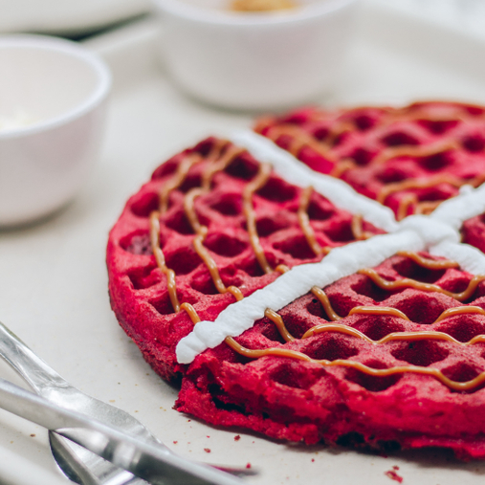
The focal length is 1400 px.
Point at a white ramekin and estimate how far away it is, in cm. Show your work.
Position in the image: (255, 36)
Endpoints: (160, 36), (357, 4)
Apparent span = √((357 - 160)² + (36 - 4)²) = 200 px
True span ≈ 7.0 cm
Depth = focal length × true span / apparent span = 1400 × 7.0 / 200 = 49.0 cm
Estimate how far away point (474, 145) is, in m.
0.44
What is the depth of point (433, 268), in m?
0.39
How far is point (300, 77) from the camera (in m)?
0.49
